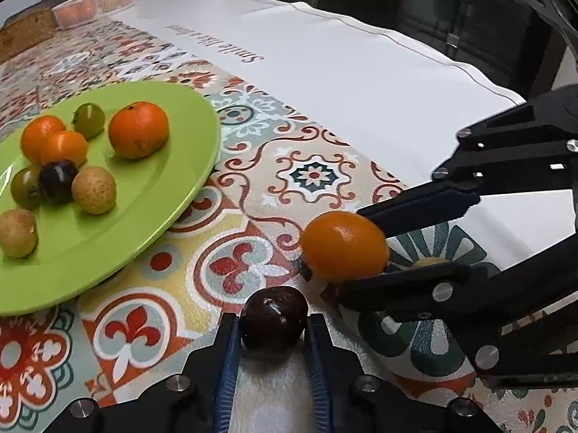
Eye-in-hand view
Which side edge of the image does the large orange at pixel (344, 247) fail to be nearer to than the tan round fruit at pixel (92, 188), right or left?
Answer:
Left
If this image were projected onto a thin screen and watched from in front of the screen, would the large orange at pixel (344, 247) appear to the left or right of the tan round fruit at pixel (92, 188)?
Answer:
Right
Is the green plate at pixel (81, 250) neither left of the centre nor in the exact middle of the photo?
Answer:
No
